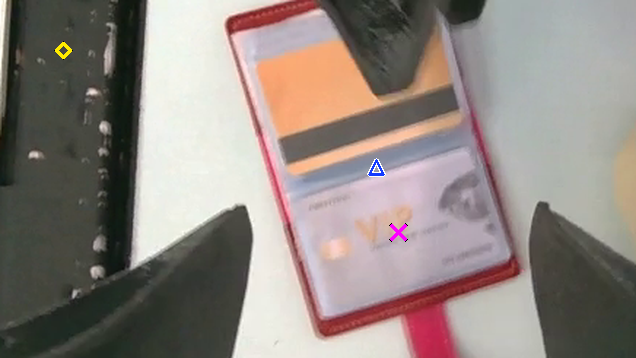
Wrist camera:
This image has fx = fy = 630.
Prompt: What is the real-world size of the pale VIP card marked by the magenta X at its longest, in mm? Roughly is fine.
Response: around 93 millimeters

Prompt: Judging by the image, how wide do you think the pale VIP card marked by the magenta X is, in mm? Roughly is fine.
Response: around 57 millimeters

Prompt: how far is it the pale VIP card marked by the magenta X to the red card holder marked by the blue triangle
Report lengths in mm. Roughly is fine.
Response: around 32 millimeters

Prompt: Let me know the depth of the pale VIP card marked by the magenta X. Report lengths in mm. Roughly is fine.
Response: around 296 millimeters

